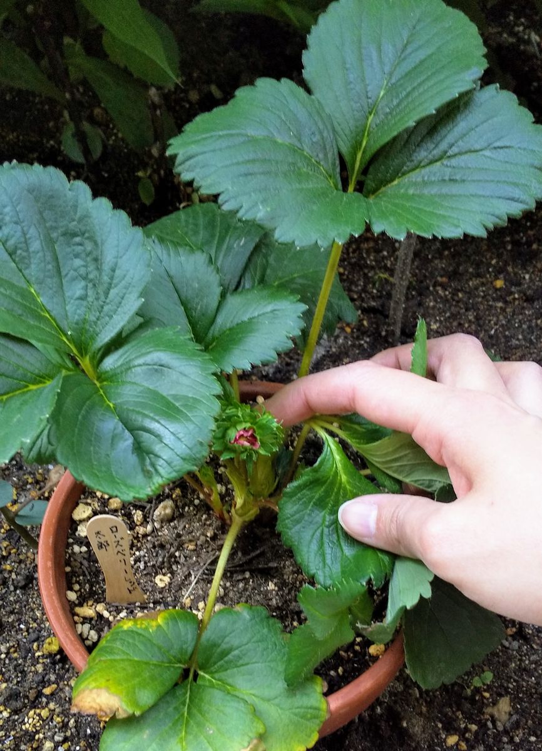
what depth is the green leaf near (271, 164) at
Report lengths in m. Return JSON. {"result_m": 0.366}
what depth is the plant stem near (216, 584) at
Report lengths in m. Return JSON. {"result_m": 0.408}
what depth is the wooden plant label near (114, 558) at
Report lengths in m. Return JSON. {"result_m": 0.419}
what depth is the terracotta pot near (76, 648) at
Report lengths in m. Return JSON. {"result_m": 0.407}
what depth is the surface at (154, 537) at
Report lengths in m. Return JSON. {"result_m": 0.465}
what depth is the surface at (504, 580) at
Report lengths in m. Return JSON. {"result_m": 0.334}
